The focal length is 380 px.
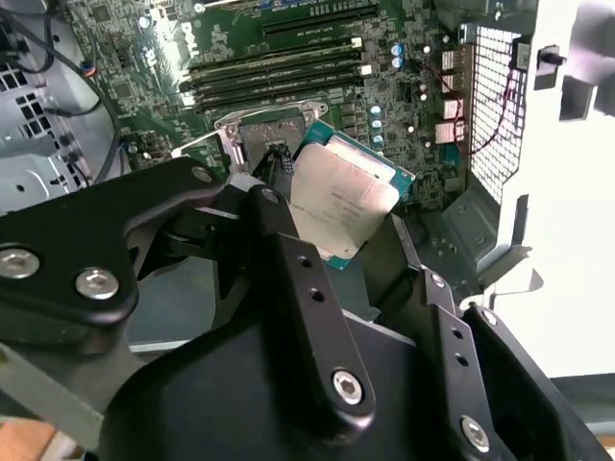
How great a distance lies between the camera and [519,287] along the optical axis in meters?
0.243

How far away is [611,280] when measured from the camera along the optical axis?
44.7cm

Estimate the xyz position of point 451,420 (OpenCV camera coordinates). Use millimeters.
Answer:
(26, 34, 67)

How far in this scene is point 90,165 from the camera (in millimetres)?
384

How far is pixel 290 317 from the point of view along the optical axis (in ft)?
0.234

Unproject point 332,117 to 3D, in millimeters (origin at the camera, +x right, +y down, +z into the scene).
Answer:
(24, -97, 338)

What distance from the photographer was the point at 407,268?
0.125 meters

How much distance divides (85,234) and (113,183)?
0.019 m

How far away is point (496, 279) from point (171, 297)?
0.864 feet

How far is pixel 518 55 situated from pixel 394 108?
0.149m

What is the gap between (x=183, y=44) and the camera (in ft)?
1.014

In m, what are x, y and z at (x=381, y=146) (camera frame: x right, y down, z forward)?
(0.070, -0.074, 0.350)

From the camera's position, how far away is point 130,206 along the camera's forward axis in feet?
0.266

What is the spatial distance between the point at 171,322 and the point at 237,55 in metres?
0.226

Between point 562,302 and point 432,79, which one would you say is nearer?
point 432,79

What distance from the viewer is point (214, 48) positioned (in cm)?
31.0

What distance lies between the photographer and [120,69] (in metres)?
0.320

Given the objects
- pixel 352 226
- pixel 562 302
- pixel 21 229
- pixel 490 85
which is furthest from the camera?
pixel 562 302

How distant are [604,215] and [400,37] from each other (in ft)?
0.980

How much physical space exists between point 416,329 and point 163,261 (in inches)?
2.70

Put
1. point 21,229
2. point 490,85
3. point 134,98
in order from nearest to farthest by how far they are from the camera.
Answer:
1. point 21,229
2. point 490,85
3. point 134,98

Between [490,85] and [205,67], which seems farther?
[205,67]

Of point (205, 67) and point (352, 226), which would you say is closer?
point (352, 226)
